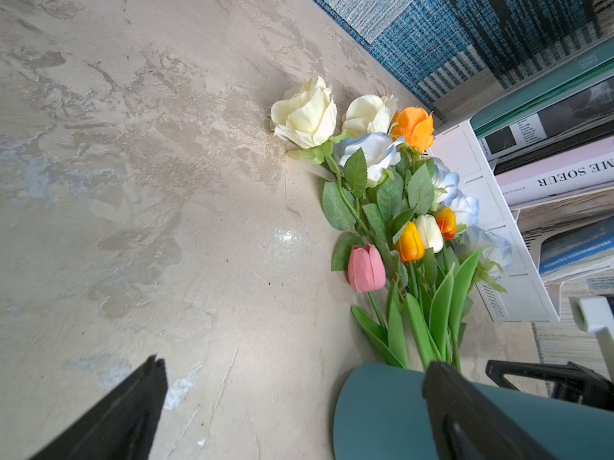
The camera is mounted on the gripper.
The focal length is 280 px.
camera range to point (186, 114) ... 8.6in
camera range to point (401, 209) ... 13.0in
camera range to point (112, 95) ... 7.3in
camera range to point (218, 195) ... 8.6in
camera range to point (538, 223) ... 19.7in
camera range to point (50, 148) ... 6.2in
